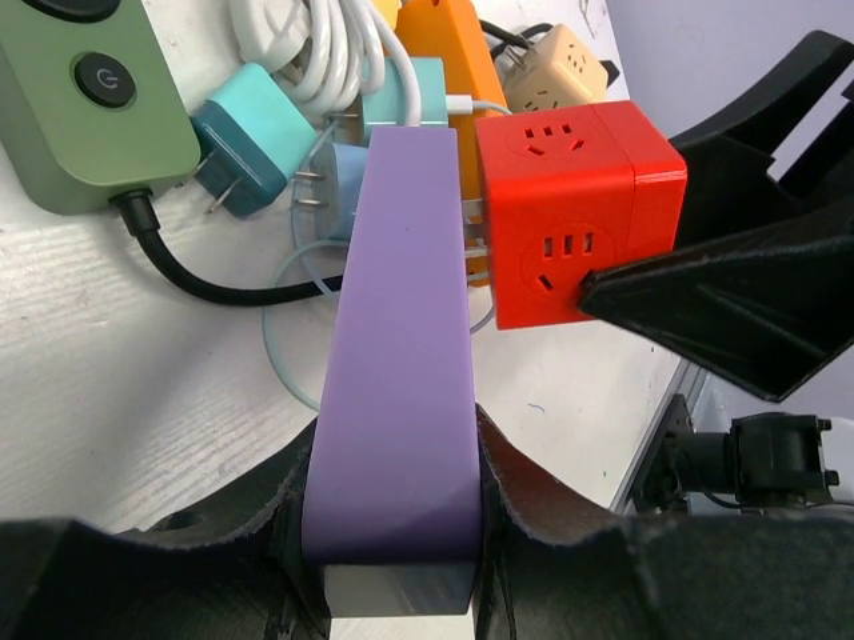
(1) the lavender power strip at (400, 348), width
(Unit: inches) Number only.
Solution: 1.2
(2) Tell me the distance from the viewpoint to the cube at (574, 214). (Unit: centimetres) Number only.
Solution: 16.0
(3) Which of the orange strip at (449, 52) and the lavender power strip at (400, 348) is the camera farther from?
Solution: orange strip
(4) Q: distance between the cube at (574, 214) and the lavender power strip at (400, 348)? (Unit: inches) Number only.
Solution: 3.1
